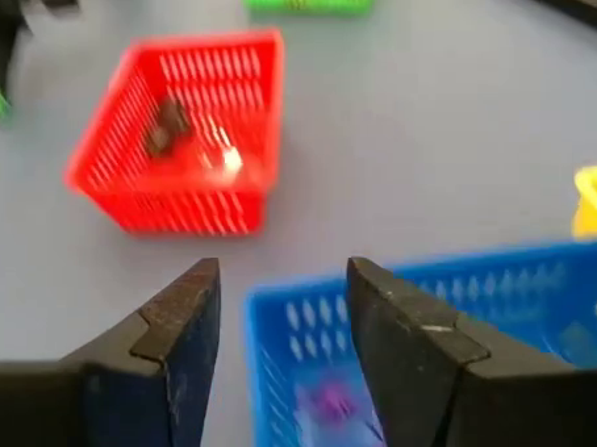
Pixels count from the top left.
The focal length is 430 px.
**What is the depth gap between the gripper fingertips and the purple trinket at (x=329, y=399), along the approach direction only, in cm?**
approximately 6 cm

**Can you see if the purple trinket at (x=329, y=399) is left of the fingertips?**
no

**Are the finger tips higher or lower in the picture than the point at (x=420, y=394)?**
higher

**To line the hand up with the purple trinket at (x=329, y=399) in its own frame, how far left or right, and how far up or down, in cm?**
3 cm right, then 9 cm down

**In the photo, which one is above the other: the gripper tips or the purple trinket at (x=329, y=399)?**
the gripper tips

